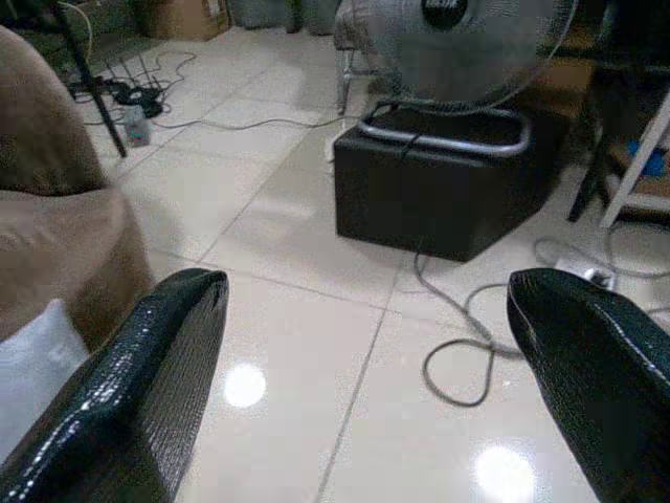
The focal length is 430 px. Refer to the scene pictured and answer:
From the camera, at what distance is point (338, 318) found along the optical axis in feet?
3.237

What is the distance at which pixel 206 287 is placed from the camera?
8.5cm

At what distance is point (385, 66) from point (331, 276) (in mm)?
508

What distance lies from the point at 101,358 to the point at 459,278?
3.444 feet

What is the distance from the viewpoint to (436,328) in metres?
0.950

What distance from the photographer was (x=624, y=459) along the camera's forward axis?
2.68 inches

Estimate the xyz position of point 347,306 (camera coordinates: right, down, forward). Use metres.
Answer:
(0.033, 0.137, 1.011)

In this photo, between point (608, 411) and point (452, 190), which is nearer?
point (608, 411)

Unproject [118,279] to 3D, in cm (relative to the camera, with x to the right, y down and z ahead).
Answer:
(-38.7, 5.5, 77.0)

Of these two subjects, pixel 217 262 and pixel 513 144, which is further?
pixel 217 262

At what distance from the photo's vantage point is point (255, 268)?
3.675 feet

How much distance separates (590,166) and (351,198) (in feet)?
2.094

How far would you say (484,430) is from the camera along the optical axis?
787 millimetres

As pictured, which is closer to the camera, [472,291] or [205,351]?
[205,351]

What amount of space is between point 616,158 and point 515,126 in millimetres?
353

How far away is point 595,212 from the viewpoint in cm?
120.1

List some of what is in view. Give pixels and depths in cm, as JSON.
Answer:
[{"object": "fan", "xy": [462, 47], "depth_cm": 82.1}, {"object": "floor", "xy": [313, 345], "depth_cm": 93.7}, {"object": "box", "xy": [440, 174], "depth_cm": 93.6}]

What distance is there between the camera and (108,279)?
2.425 feet
